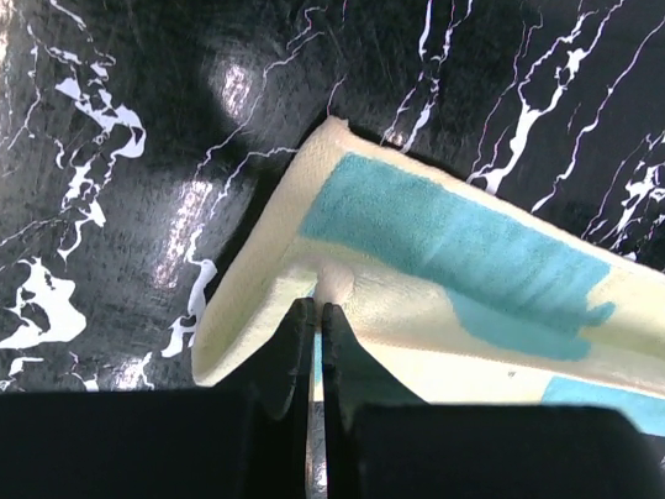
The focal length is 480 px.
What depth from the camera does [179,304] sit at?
0.198m

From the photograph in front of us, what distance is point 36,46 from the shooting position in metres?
0.135

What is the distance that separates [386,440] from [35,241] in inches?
6.68

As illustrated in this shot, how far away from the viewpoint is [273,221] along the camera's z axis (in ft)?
0.609

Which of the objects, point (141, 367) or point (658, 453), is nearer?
point (658, 453)

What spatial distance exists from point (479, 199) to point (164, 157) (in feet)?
0.449

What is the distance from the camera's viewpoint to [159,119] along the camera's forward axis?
157 millimetres

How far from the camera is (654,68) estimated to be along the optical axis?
0.713ft

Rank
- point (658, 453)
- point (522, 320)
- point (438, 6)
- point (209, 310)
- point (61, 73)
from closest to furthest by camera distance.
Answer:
point (658, 453)
point (61, 73)
point (438, 6)
point (209, 310)
point (522, 320)

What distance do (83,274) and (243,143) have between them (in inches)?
3.04

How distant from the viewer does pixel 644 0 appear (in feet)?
0.644

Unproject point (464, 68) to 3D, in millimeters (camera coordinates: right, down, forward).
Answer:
(51, -70, 185)

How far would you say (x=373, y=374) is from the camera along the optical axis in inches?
3.41

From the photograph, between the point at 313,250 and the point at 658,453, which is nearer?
the point at 658,453

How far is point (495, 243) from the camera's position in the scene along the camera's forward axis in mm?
237

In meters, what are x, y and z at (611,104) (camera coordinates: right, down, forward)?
(0.128, -0.066, 0.220)

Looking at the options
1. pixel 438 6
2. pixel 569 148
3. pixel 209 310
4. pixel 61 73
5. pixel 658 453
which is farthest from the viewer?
pixel 569 148

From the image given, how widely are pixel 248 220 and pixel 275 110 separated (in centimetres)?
4.4

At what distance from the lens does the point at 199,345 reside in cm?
19.5

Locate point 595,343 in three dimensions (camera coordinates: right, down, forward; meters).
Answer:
(0.172, 0.062, 0.315)

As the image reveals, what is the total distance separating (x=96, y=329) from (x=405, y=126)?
147mm

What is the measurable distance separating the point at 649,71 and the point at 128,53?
0.219m
